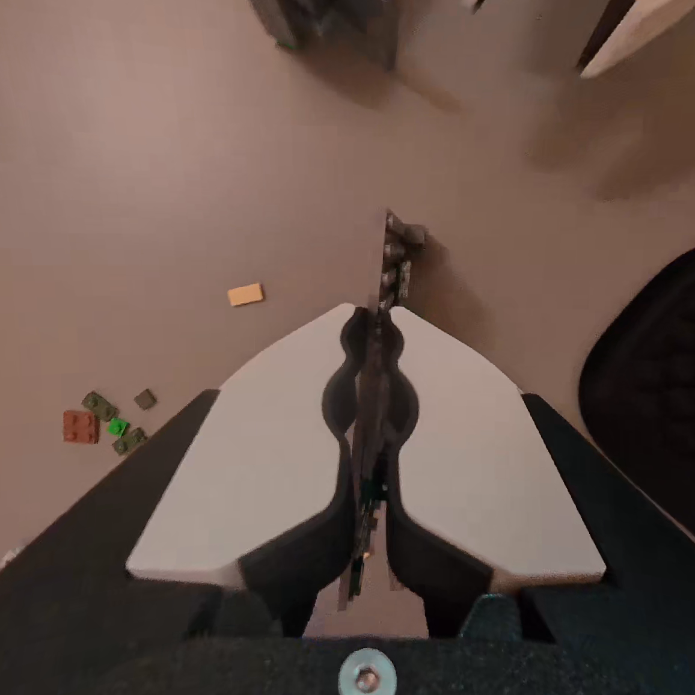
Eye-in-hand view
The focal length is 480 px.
> What is the distance between the camera and the spot at pixel <385, 333> (cm)? Just the number.
12.5
> Does the spot at pixel <77, 336> fall at a range of less than 50 centimeters from the camera?
Yes.
> At what distance from the camera does the spot at pixel <64, 97> appear (cm)? Just the number.
23.9
